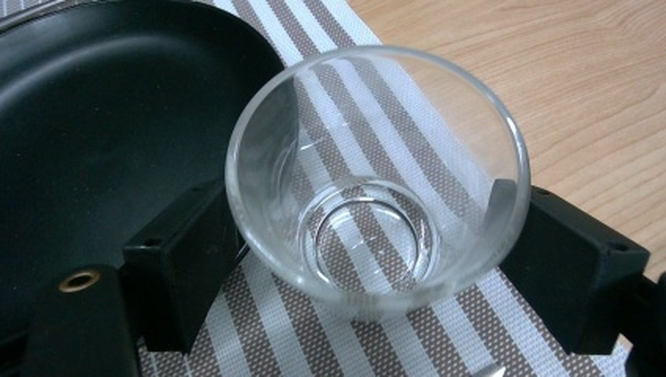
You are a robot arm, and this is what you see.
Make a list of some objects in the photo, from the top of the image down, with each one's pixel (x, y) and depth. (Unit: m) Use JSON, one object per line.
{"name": "black plate", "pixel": [110, 112], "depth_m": 0.194}
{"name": "striped placemat", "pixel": [256, 324], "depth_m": 0.147}

